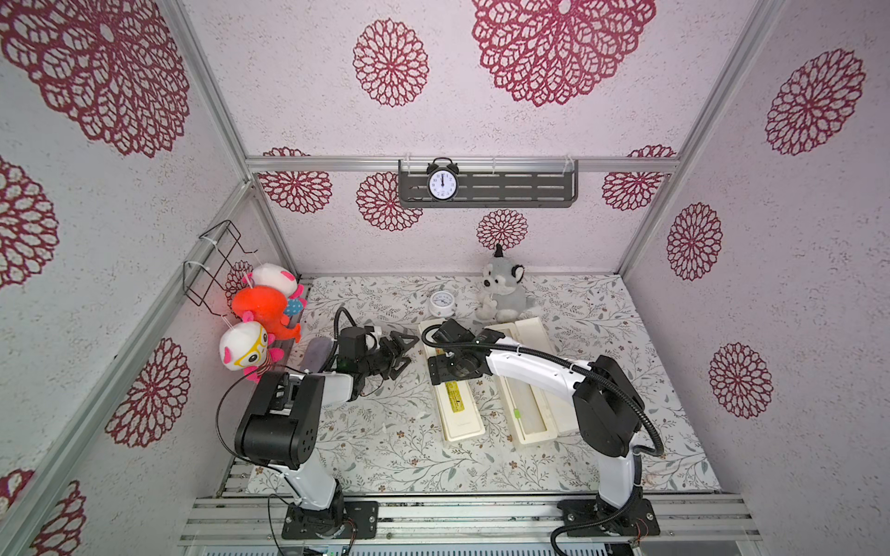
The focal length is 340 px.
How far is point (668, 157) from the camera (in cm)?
95.2
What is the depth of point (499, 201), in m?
0.958
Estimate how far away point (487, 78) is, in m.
0.805
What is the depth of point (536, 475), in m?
0.821
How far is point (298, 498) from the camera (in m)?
0.606
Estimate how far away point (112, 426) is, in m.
0.589
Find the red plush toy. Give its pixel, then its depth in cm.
(266, 304), 89.0 cm
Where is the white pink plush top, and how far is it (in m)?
(276, 276), 0.965 m
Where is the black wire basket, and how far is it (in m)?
(213, 249), 0.794 m
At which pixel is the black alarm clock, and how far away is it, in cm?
(441, 179), 91.1 cm
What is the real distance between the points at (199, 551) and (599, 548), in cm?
84.3
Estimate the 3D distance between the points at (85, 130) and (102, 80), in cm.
10.0
